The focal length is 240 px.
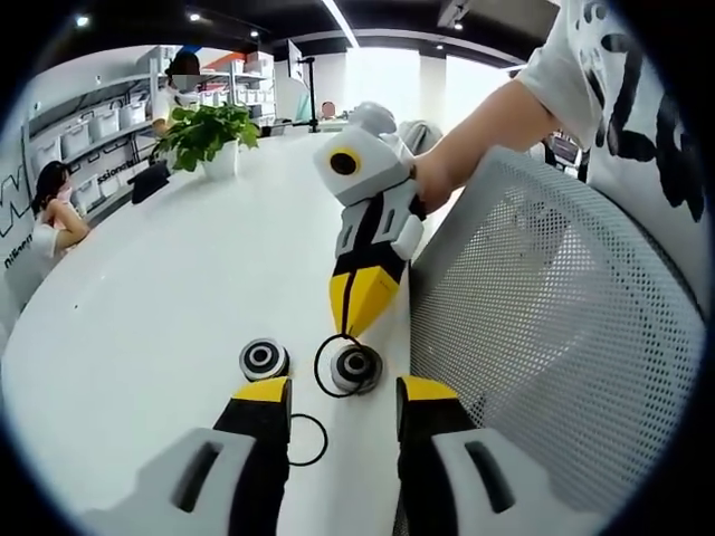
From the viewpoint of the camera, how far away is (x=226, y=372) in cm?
18.3

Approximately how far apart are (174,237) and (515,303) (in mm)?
558

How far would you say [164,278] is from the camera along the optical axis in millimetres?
286

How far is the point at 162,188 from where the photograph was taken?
76.5cm

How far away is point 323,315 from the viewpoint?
9.51 inches

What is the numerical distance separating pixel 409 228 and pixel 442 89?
5.32 metres

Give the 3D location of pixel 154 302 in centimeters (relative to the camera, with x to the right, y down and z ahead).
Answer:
(-28.4, 4.3, 24.7)

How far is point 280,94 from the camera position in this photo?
136.62 inches

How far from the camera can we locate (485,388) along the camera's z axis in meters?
0.15

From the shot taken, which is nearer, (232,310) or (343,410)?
(343,410)

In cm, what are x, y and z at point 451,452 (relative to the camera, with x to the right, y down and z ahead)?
(2.8, 5.2, 4.9)

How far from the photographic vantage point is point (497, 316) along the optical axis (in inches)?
6.52

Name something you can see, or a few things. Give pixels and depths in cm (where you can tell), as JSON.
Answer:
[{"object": "mesh chair", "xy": [535, 335]}, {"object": "bare wheel", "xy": [354, 369], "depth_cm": 17.6}, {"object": "held ring", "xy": [324, 369]}]

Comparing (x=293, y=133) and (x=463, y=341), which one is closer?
(x=463, y=341)

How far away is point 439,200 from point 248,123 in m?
0.73

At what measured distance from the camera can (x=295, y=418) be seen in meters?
0.16

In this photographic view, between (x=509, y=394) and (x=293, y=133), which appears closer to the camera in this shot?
(x=509, y=394)

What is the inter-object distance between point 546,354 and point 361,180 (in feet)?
0.66
